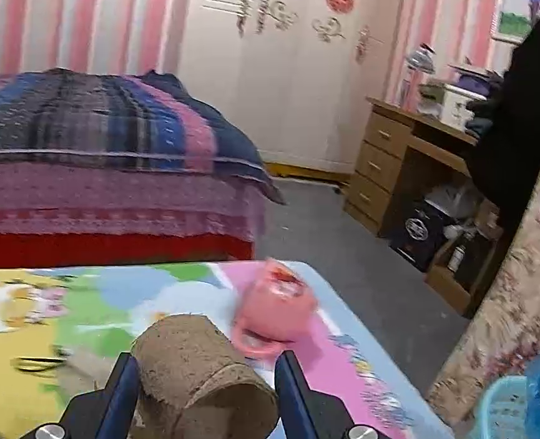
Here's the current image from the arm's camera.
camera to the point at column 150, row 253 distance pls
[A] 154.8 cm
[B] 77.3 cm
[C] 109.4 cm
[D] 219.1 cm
C

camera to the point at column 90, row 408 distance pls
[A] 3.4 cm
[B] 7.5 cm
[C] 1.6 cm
B

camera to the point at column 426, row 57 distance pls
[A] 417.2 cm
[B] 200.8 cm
B

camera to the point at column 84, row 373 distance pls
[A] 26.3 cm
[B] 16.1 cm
A

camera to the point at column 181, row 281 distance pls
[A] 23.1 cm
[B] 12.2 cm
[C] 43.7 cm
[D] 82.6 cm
C

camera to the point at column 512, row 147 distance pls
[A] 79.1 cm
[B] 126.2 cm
B

